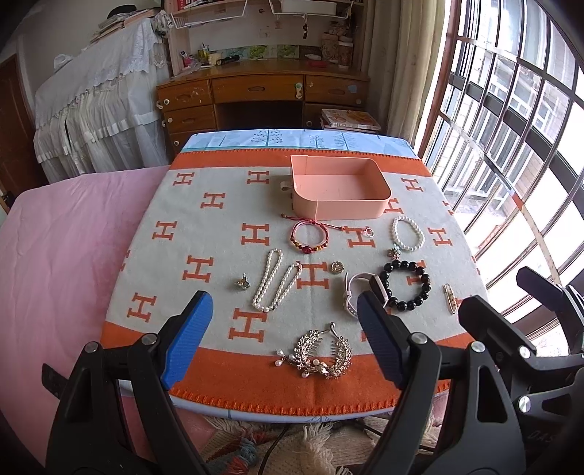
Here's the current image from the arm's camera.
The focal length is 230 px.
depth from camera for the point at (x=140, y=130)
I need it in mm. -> About 1048 mm
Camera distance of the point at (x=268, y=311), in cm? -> About 29 cm
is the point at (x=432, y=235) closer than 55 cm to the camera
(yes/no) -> Yes
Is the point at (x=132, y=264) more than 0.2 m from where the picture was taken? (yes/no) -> Yes
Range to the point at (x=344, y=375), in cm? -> About 23 cm
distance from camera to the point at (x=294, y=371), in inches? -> About 9 in
